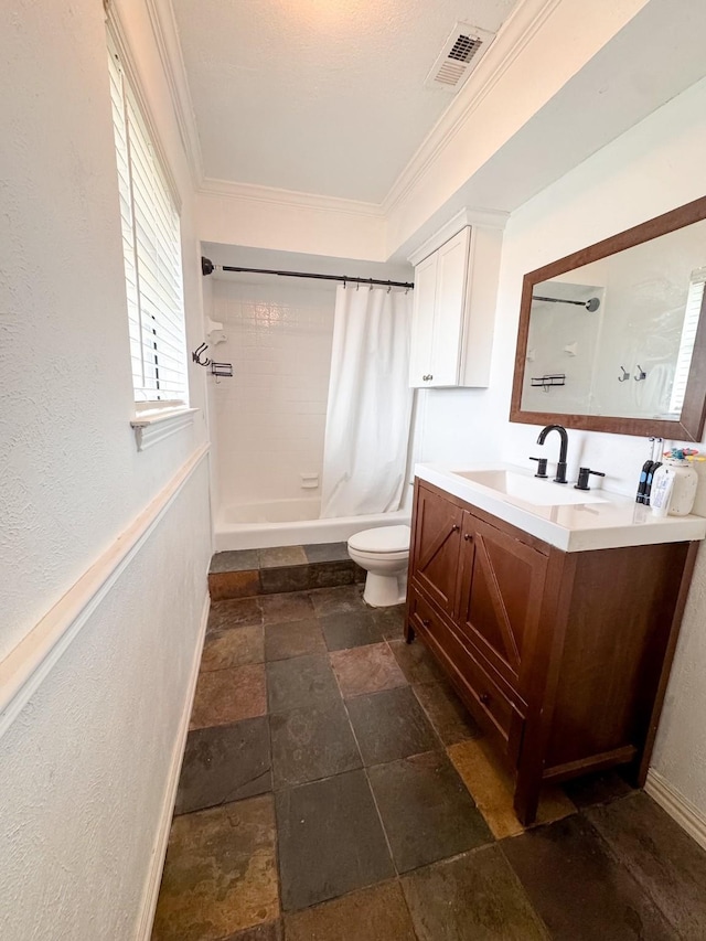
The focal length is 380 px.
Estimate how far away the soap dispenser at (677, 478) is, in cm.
105.4
